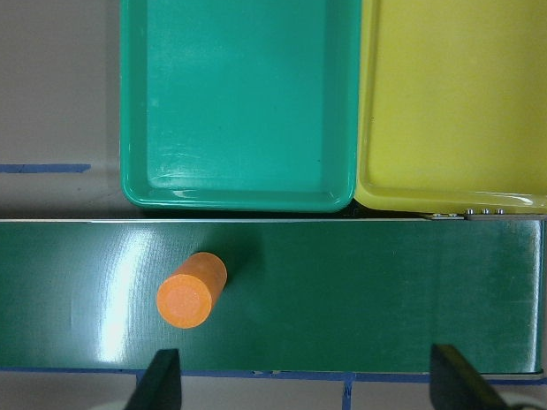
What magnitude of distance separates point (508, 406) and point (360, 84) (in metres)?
0.36

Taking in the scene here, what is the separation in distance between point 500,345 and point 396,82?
28.6 cm

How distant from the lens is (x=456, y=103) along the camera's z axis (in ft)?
1.47

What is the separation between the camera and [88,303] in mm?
407

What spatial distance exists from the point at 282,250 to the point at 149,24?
0.29m

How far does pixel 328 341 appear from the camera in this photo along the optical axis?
15.72 inches

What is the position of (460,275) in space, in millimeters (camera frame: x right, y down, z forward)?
(178, 67, 391)

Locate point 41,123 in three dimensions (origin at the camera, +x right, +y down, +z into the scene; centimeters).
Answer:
(-26.5, -9.3, 46.7)

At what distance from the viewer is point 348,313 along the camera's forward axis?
39.7cm

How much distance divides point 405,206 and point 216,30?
0.910 feet

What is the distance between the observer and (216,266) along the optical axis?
37.1 cm

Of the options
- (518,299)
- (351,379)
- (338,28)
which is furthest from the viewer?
(351,379)

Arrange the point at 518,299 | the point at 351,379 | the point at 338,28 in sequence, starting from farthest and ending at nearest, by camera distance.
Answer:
the point at 351,379
the point at 338,28
the point at 518,299

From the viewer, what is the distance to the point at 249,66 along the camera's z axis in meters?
0.45

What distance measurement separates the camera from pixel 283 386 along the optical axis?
0.47 metres

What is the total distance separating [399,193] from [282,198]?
0.13 m

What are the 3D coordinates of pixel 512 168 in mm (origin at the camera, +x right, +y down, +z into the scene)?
(262, -40, 450)

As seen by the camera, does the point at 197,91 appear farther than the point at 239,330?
Yes

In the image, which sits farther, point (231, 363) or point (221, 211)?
point (221, 211)

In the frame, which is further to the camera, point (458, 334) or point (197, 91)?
point (197, 91)

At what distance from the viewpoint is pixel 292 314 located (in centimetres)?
40.0

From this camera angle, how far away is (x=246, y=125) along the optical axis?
45.4 centimetres

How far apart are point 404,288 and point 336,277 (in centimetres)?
6.6
